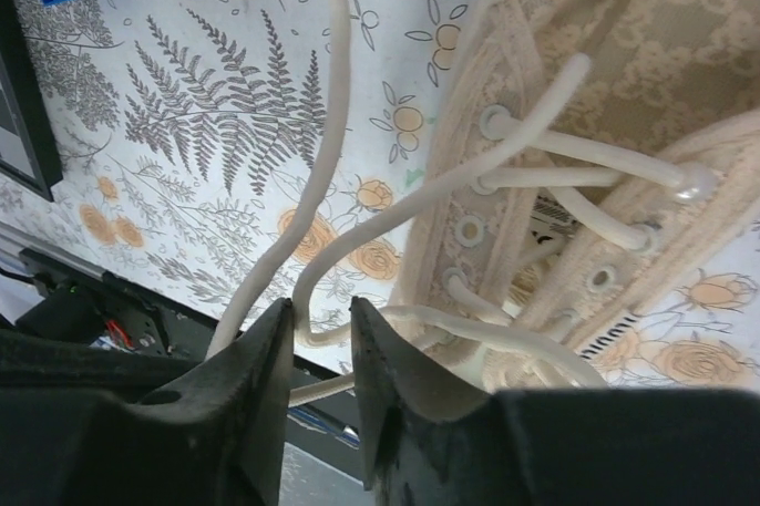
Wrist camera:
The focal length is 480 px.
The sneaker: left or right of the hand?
right
